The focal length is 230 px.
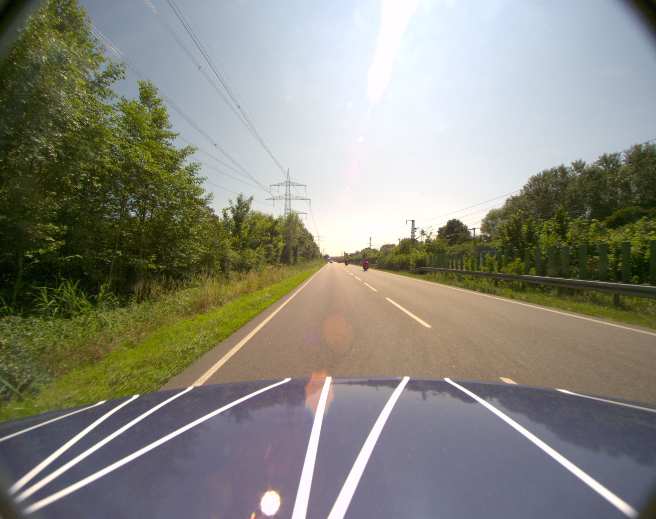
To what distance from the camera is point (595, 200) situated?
114 feet

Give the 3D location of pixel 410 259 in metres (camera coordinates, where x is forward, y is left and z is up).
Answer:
(28.80, -10.16, 0.30)

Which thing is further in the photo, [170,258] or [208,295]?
[170,258]

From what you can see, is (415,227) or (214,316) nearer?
(214,316)

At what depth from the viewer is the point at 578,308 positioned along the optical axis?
7414 mm

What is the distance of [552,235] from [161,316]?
18048mm

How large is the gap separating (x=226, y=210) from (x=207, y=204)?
1064cm

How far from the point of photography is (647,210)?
95.7 feet

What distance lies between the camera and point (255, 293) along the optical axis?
12.0m

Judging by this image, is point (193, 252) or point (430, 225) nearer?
point (193, 252)

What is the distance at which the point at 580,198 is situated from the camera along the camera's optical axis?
126 feet

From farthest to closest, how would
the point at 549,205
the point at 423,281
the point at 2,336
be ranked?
the point at 549,205, the point at 423,281, the point at 2,336

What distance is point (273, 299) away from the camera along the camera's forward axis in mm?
9565

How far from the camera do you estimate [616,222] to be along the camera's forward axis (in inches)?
1181

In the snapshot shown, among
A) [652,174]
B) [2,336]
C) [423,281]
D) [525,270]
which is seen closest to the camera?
[2,336]

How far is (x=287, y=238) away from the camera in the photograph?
102ft

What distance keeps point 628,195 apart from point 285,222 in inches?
1903

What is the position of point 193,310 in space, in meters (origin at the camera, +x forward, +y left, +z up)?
(7.49, 4.42, -1.56)

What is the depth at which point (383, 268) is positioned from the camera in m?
33.0

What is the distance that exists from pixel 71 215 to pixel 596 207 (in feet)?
186

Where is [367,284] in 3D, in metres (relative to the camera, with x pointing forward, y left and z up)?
(14.71, -2.46, -1.46)

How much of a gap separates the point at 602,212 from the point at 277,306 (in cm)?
5123

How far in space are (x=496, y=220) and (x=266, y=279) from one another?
70341mm
